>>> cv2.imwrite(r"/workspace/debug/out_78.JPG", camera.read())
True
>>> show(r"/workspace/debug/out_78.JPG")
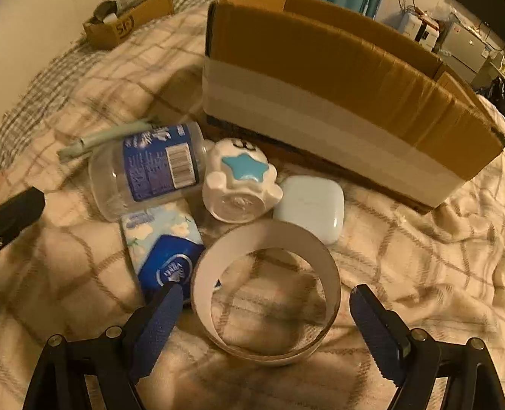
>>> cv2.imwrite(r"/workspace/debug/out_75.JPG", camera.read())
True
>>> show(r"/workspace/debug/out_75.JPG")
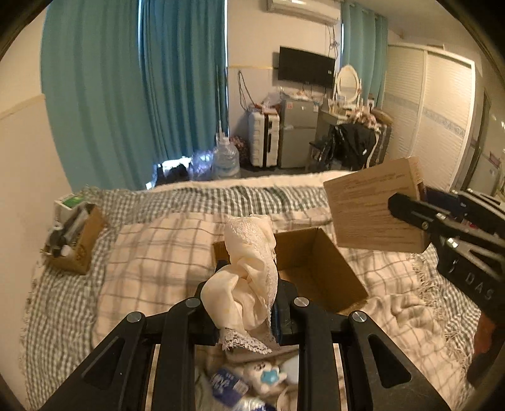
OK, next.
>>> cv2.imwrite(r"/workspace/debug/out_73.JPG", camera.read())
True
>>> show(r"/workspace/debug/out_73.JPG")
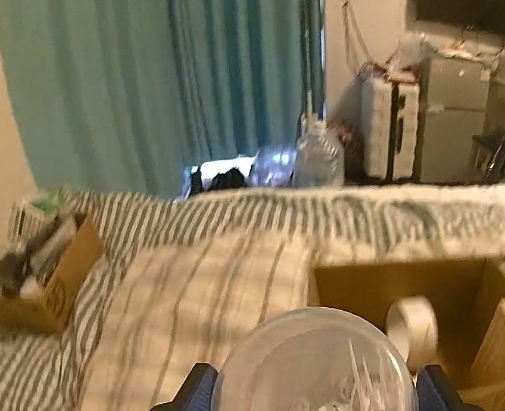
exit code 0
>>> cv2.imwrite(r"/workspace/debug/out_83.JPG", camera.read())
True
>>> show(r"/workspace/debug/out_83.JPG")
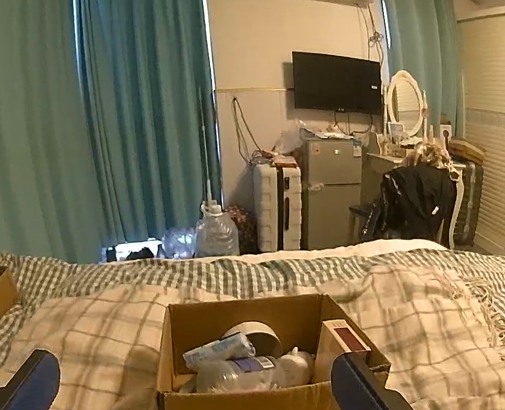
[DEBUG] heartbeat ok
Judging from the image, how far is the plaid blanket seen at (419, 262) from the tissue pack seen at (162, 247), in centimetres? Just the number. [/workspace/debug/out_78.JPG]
18.8
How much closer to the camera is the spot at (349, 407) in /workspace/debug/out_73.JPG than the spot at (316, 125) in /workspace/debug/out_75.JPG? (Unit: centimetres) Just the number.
181.9
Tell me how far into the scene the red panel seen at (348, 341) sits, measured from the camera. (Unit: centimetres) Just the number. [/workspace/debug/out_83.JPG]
31.5
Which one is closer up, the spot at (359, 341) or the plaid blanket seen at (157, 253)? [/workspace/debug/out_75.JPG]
spot at (359, 341)
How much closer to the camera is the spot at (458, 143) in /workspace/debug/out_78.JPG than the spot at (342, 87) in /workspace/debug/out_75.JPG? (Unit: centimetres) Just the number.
176.1
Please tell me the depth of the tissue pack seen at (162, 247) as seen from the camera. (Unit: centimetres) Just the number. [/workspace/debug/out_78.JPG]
14.0
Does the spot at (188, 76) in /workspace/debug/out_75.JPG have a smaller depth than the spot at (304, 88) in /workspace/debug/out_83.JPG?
Yes
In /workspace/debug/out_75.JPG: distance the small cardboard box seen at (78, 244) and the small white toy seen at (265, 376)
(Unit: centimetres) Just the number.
53.3
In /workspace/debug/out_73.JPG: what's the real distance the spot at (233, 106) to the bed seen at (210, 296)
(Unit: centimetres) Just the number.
213.3
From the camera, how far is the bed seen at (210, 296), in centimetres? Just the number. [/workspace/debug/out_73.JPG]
42.5
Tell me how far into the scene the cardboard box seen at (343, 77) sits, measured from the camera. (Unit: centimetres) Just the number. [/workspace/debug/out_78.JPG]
10.9
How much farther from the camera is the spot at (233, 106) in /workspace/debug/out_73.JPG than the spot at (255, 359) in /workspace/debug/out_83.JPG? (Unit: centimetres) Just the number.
206.6
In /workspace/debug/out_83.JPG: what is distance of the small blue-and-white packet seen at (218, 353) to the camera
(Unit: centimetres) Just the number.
33.4
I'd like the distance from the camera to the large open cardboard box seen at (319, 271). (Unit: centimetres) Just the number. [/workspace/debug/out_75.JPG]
37.2
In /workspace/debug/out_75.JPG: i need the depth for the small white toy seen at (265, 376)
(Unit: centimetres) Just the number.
21.0
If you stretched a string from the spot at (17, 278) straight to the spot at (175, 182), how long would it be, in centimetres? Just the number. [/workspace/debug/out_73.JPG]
167.5
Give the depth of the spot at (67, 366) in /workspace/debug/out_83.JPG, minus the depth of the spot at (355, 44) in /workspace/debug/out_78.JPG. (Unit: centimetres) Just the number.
25.5
